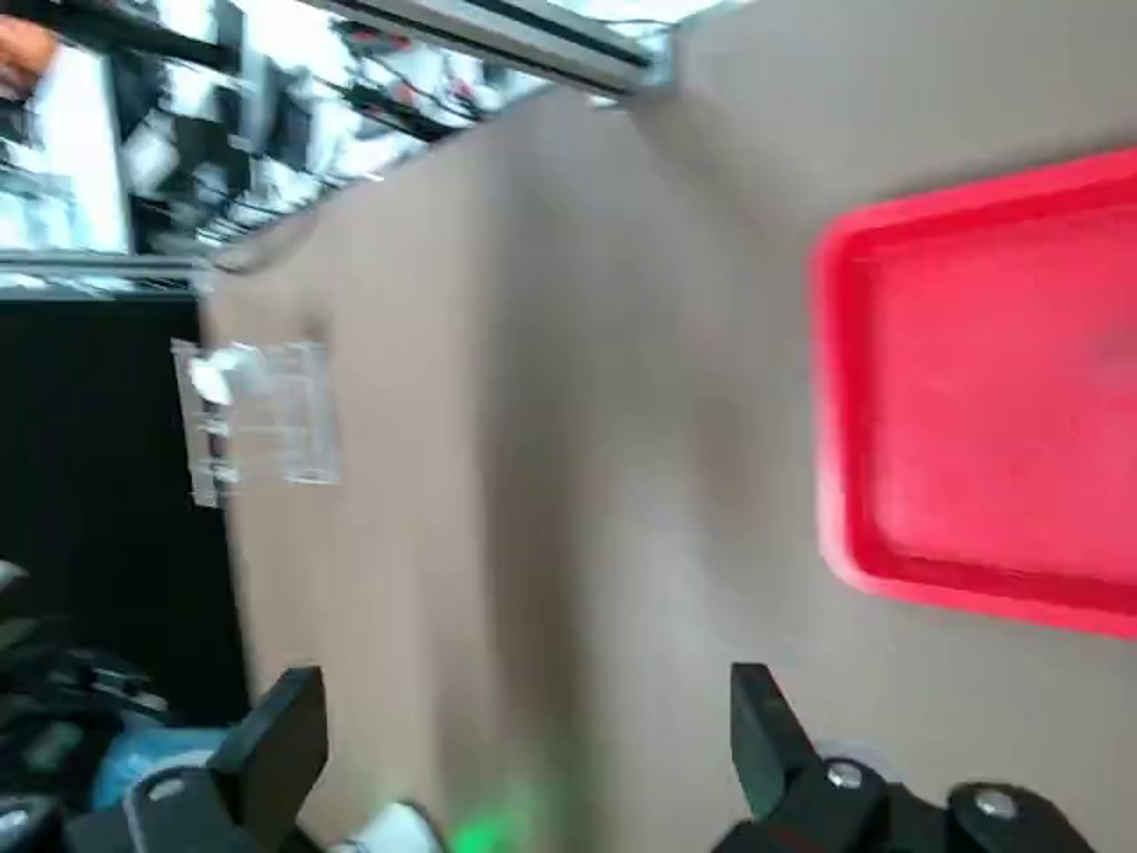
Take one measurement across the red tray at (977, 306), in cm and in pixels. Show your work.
True size ≈ 26.1 cm
Opposite edges: (975, 185), (975, 610)
Size in the image = 610 − 185 = 425 px
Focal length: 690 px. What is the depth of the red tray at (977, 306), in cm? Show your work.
Distance from the camera = focal length × true size / size in the image = 690 × 26.1 / 425 = 42.4 cm
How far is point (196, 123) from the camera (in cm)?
122.6
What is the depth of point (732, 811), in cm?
62.2
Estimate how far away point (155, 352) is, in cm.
140.6
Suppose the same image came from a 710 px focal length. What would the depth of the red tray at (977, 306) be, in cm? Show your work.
Distance from the camera = focal length × true size / size in the image = 710 × 26.1 / 425 = 43.6 cm
